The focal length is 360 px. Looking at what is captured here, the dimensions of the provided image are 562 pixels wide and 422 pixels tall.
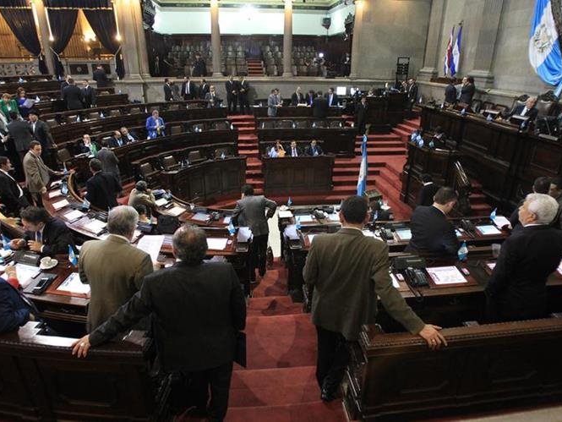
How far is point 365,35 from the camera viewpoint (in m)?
14.7

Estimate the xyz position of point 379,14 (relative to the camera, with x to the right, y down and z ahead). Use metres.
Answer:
(3.96, -7.86, 14.48)

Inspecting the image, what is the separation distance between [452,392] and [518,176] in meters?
5.86

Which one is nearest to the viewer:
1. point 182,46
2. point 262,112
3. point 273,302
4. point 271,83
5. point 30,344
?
point 30,344

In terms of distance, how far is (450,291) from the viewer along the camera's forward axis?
308cm

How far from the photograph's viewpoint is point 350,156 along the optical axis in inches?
432

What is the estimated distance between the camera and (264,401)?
2668 millimetres

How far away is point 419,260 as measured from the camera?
323cm

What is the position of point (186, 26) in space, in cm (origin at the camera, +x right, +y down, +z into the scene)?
(-480, -936, 1849)

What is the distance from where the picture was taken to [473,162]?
7.96m

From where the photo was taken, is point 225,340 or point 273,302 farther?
point 273,302

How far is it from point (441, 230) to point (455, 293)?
564 millimetres

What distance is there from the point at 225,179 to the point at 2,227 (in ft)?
18.0

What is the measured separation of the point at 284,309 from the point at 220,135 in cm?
706

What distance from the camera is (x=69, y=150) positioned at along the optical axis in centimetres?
811

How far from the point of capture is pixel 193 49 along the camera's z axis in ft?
58.5

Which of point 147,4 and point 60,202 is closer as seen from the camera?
point 60,202

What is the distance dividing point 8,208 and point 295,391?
5.56 metres

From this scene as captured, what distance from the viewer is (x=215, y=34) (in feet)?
45.0

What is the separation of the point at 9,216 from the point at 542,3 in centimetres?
1207

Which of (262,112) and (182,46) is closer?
(262,112)

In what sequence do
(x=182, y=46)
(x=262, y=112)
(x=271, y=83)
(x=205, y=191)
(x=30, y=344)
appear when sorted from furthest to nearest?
(x=182, y=46) > (x=271, y=83) > (x=262, y=112) > (x=205, y=191) > (x=30, y=344)

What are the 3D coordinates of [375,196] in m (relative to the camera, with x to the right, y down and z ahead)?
(1.31, -0.20, 4.99)
